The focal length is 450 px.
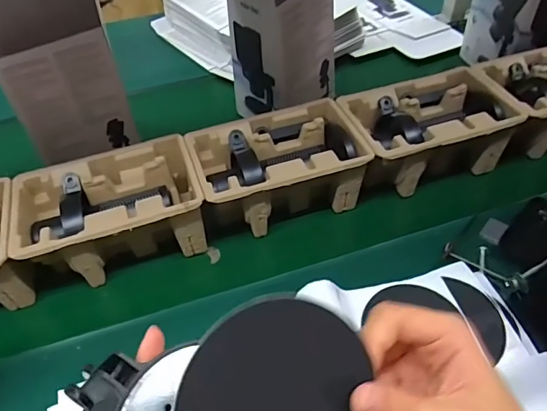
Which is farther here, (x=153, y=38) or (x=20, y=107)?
(x=153, y=38)

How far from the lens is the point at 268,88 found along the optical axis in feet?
2.40

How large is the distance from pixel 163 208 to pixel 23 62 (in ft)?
0.87

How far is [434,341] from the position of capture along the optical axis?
23.0 centimetres

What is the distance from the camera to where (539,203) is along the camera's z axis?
61.6 centimetres

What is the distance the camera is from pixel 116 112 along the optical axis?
2.250 feet

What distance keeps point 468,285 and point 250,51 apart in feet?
1.54

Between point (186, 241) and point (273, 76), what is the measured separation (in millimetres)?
295

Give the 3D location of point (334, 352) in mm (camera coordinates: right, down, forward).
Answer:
(28, 67, 209)

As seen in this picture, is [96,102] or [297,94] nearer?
[96,102]

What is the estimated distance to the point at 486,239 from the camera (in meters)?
0.60

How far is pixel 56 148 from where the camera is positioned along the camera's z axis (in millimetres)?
672

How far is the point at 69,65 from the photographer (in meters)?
0.61

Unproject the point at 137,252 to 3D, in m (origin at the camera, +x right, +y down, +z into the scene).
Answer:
(-0.183, 0.063, 0.605)

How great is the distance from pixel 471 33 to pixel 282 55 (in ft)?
1.38

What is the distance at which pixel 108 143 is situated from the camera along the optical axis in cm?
70.7

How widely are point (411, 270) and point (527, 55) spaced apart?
42.2cm

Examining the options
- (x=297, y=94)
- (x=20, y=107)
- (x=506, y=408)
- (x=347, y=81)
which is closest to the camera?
(x=506, y=408)

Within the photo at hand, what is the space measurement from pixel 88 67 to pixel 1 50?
104mm

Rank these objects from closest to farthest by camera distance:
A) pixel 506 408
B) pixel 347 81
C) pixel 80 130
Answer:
pixel 506 408 < pixel 80 130 < pixel 347 81

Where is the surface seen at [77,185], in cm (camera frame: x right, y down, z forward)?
(-25.6, -2.6, 58.8)

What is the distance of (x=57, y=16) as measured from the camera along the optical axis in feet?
1.86
